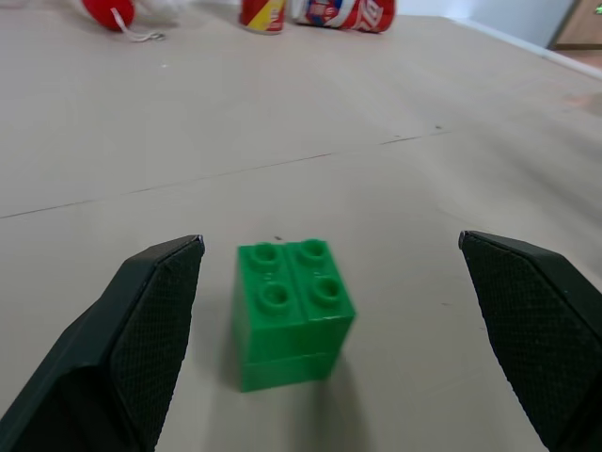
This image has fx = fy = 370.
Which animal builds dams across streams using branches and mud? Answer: The beaver
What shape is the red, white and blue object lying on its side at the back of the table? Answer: It is shaped like a cylinder.
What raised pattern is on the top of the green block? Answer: Four round studs
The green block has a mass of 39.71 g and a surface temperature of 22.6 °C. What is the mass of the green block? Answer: The green block has a mass of 39.71 g.
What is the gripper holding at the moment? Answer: Nothing
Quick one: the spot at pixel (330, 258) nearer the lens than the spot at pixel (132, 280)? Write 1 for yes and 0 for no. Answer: 0
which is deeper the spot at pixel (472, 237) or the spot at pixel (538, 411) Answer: the spot at pixel (472, 237)
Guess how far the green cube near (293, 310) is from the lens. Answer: 115 mm
